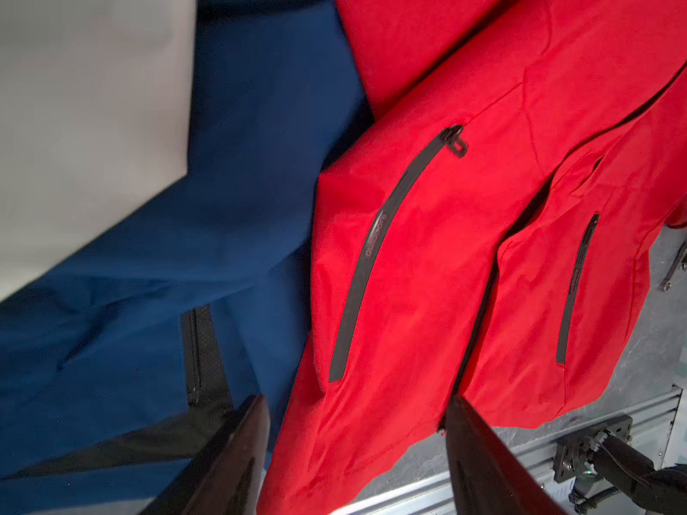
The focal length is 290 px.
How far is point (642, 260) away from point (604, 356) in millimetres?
132

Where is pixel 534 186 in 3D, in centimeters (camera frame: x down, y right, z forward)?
(-5.5, 15.7, 23.0)

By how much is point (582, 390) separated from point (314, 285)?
42.8 centimetres

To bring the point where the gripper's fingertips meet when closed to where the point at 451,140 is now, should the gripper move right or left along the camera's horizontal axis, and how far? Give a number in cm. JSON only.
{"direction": "right", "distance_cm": 5.6}

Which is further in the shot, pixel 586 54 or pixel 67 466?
pixel 67 466

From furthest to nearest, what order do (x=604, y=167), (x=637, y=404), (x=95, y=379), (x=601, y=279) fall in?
(x=637, y=404) → (x=601, y=279) → (x=604, y=167) → (x=95, y=379)

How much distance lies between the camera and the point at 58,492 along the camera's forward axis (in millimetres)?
195

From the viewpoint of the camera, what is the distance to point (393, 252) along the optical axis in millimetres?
195

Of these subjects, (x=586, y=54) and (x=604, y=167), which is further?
(x=604, y=167)

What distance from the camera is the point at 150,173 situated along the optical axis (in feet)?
0.359

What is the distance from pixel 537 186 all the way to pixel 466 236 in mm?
75

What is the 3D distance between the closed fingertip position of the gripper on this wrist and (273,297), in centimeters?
8.3

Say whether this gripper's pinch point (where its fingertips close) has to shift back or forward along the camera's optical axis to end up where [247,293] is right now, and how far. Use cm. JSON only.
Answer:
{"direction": "forward", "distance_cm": 6.3}

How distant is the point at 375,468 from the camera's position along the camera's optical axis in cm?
23.4

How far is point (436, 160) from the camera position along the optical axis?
0.171 metres

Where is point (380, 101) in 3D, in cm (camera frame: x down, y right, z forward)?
(-6.9, 1.8, 13.4)

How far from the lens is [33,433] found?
0.174 metres

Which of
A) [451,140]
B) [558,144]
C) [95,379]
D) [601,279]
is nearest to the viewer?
[451,140]

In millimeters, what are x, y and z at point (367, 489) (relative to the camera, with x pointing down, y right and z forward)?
(224, 26, 302)

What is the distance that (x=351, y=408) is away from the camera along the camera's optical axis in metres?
0.209

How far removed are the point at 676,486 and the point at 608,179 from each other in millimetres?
400

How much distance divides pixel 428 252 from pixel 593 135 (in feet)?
0.511

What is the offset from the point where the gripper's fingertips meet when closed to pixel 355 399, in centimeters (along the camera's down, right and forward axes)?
(4.8, 0.5, 11.4)

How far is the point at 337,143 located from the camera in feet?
0.448

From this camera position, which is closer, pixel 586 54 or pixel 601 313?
pixel 586 54

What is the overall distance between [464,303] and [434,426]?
0.446ft

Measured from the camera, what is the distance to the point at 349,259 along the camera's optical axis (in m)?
0.165
